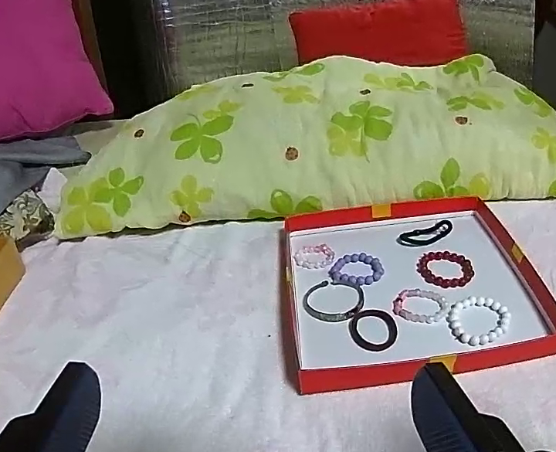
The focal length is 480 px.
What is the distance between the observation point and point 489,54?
1055 mm

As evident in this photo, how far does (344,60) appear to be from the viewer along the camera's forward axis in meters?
0.834

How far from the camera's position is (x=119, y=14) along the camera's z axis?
1.072m

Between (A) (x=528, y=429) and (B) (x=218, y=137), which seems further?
(B) (x=218, y=137)

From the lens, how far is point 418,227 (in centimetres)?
59.2

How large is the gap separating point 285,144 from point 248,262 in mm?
180

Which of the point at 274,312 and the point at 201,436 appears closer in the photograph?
the point at 201,436

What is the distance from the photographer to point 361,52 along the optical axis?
3.395 feet

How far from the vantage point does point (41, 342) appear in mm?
482

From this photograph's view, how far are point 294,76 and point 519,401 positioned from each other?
63.5cm

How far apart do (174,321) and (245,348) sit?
90 millimetres

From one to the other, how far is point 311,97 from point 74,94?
1.517ft

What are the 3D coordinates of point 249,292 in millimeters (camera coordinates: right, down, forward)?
(-32, 74, 527)

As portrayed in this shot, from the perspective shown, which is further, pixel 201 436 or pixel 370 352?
pixel 370 352

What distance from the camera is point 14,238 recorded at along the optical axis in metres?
0.649

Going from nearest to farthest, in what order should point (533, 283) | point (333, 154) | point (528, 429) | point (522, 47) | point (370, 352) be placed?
point (528, 429), point (370, 352), point (533, 283), point (333, 154), point (522, 47)

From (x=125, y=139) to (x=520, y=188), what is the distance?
61.9 cm

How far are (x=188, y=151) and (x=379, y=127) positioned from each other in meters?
0.275

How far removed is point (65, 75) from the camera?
823mm

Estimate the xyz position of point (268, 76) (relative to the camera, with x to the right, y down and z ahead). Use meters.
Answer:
(-0.015, -0.266, 0.817)

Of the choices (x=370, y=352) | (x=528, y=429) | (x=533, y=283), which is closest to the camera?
(x=528, y=429)

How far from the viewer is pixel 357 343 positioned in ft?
1.434

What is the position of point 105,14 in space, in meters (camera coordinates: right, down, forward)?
(-0.408, -0.515, 1.008)
